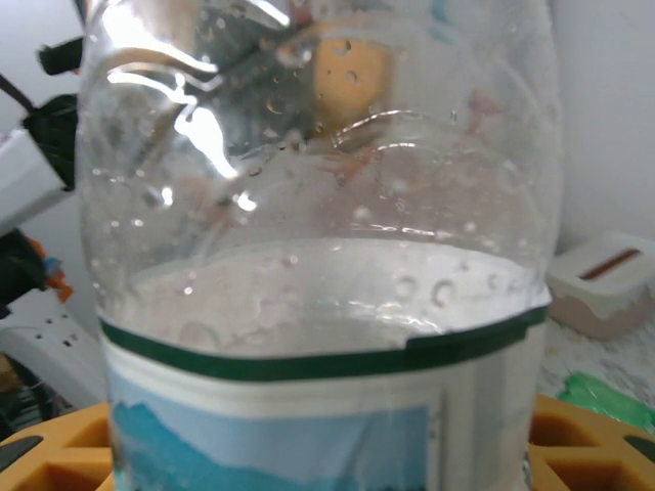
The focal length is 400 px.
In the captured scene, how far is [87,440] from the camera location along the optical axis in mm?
64

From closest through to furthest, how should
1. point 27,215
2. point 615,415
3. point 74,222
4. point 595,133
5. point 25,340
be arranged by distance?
point 27,215, point 25,340, point 615,415, point 74,222, point 595,133

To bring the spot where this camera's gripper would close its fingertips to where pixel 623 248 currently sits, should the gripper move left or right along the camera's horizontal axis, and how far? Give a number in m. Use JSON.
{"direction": "right", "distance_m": 0.501}

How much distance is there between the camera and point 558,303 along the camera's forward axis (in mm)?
654

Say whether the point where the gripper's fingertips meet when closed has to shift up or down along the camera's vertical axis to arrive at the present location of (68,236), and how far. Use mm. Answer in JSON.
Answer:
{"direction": "up", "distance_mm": 47}

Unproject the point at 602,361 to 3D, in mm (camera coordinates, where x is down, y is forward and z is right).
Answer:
(171, 583, 400)

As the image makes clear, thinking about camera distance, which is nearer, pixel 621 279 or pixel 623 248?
pixel 621 279

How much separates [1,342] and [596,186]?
0.929m

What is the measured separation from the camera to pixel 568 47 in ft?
2.389

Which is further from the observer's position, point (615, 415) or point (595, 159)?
point (595, 159)

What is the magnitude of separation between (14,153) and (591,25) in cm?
83.2

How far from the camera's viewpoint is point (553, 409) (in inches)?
2.78

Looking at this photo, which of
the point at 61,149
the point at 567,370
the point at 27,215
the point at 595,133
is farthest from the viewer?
the point at 595,133

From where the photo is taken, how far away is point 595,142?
0.733 metres

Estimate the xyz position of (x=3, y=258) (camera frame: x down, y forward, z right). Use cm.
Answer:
(1.4, 40.4, -32.9)

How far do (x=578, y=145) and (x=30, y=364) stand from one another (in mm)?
918

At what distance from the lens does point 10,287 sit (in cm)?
40.0

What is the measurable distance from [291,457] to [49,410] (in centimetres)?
85.9

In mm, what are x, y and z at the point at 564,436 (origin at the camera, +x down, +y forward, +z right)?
(31, 64, 38)

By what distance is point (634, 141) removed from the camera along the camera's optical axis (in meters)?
0.662

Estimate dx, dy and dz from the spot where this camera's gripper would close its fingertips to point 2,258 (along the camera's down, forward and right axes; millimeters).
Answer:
(-20, 310, -330)

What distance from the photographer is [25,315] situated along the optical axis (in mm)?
399

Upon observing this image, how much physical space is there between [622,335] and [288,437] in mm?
749

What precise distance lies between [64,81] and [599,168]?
919 millimetres

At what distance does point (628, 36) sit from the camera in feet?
2.038

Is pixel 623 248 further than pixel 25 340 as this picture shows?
Yes

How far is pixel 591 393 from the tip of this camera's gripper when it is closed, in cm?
51.4
